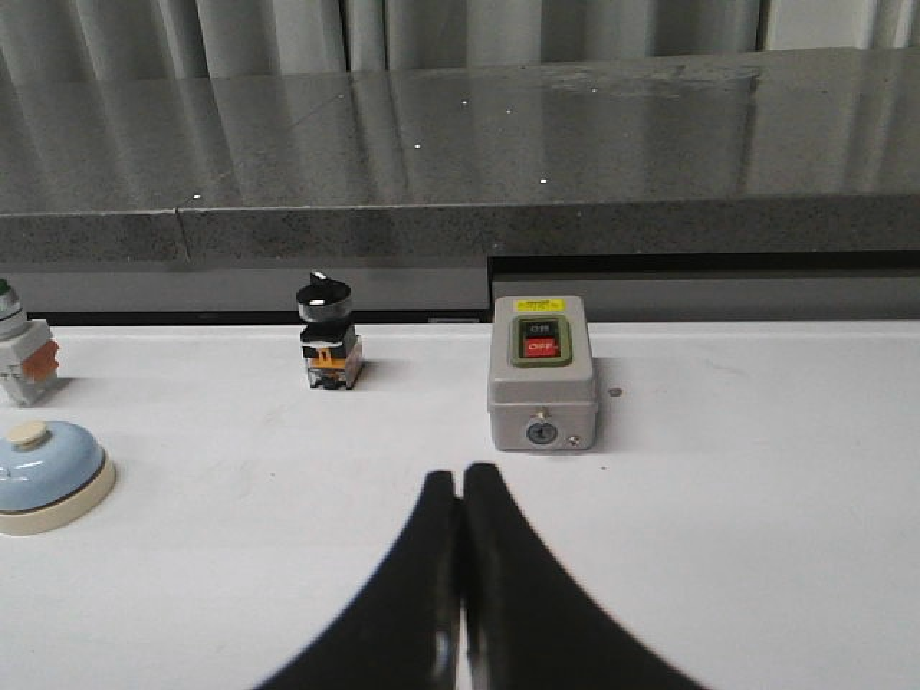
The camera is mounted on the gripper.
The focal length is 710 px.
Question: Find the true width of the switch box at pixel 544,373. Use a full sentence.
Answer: To grasp the switch box at pixel 544,373, the gripper must open about 2.2 inches.

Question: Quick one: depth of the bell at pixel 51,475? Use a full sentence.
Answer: The camera sees the bell at pixel 51,475 at a depth of 14.4 inches.

